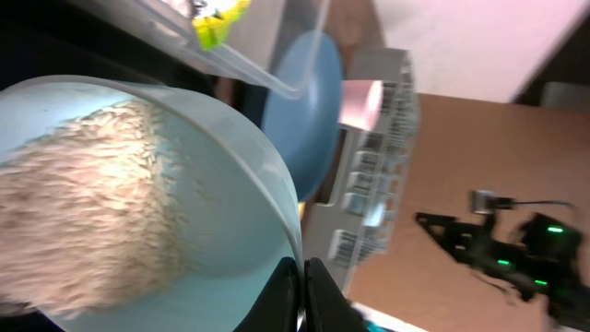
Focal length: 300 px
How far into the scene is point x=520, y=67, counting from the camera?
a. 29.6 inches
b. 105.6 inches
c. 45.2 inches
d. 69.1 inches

a

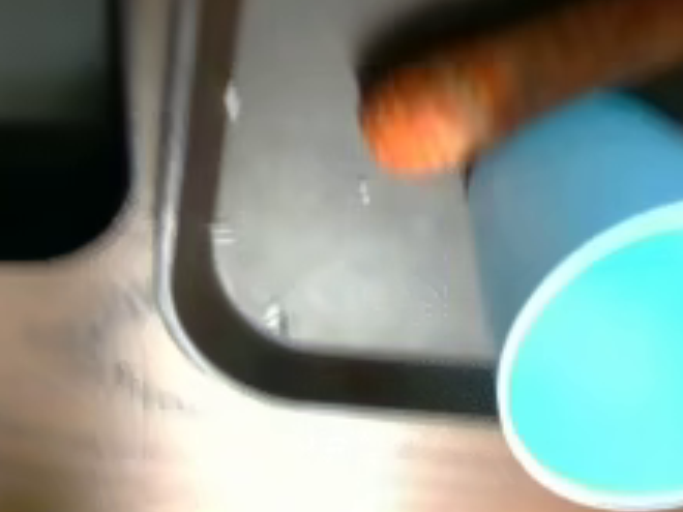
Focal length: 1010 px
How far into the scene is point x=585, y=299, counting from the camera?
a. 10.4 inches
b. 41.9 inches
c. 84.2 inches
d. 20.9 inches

a

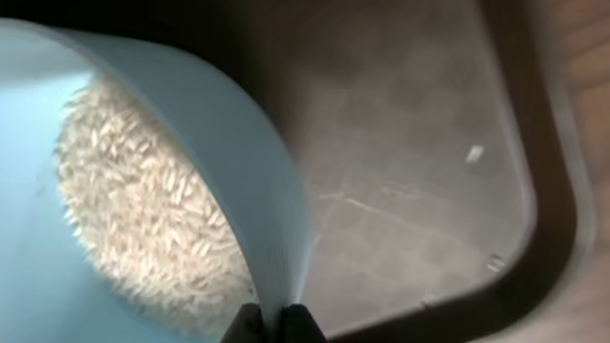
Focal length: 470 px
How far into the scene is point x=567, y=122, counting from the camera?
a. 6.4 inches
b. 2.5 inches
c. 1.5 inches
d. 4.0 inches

a

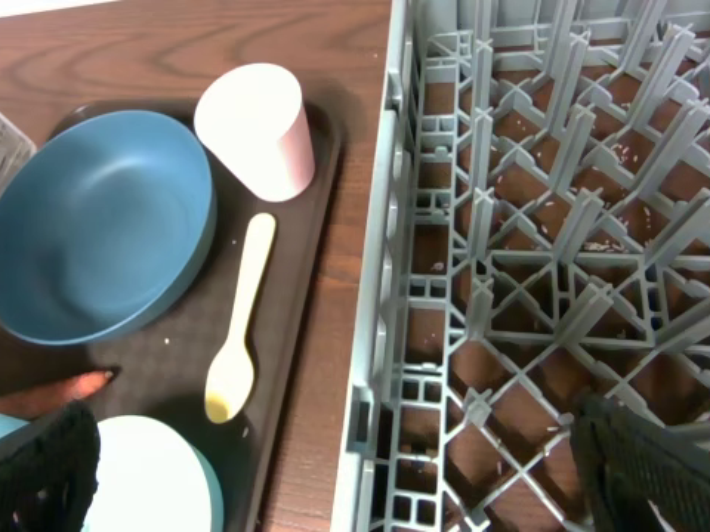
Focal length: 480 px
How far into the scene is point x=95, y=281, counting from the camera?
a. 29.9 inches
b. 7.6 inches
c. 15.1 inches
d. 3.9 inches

c

